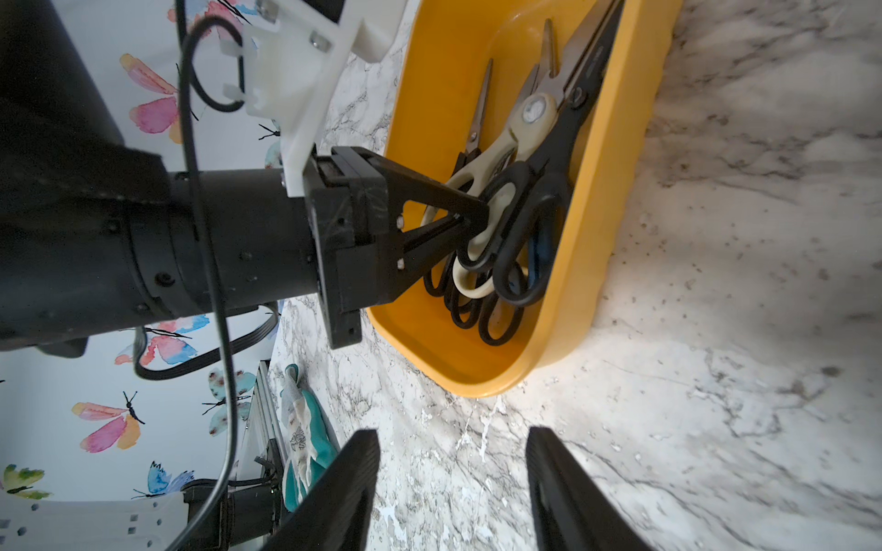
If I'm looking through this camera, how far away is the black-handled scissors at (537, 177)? 15.5cm
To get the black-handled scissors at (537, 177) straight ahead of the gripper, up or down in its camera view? up
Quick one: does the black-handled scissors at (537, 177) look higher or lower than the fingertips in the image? higher
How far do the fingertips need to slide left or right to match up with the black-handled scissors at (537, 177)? 4.6cm right
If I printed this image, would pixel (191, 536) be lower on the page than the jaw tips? yes
